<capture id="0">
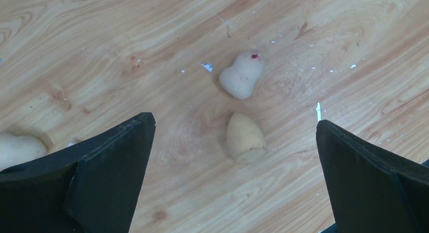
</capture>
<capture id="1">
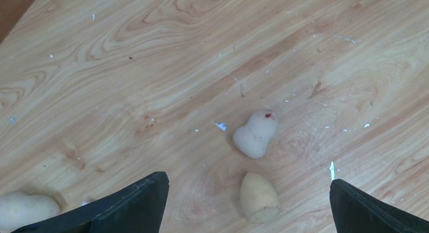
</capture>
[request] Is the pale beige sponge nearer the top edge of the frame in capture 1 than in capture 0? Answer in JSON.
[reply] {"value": "no"}
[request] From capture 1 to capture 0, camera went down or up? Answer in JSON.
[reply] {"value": "down"}
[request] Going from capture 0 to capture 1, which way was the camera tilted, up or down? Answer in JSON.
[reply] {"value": "up"}
